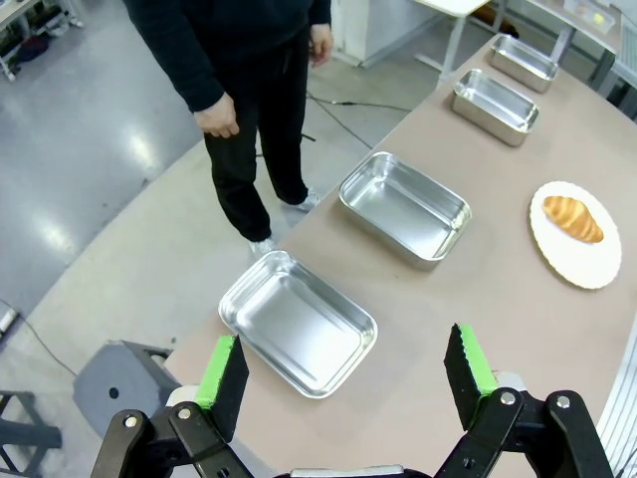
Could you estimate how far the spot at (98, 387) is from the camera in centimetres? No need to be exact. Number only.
85
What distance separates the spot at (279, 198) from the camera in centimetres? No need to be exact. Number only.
164
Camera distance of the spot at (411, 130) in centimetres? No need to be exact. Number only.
66
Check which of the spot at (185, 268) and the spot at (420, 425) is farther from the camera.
spot at (185, 268)
